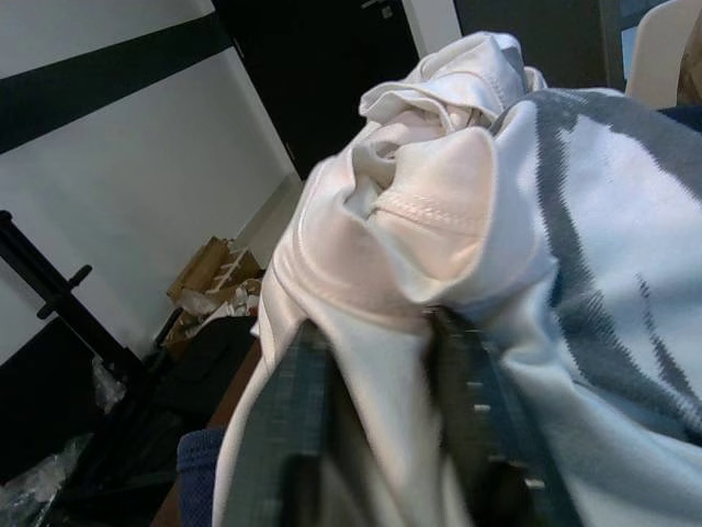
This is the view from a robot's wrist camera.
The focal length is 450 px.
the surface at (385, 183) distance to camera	12.2cm.
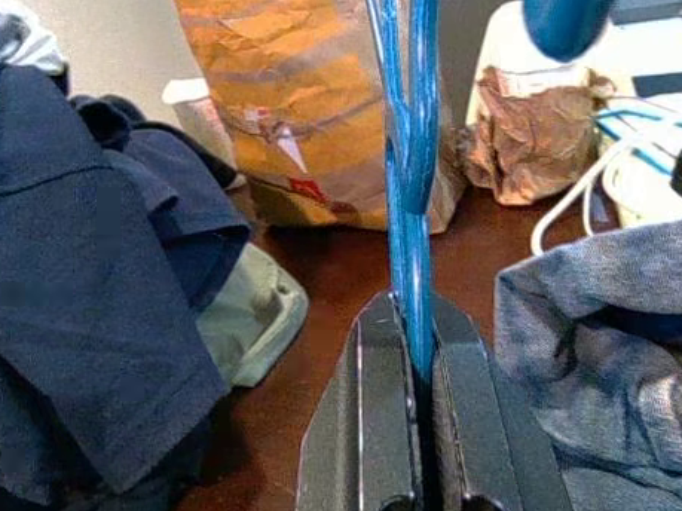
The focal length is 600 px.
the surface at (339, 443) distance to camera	7.4cm.
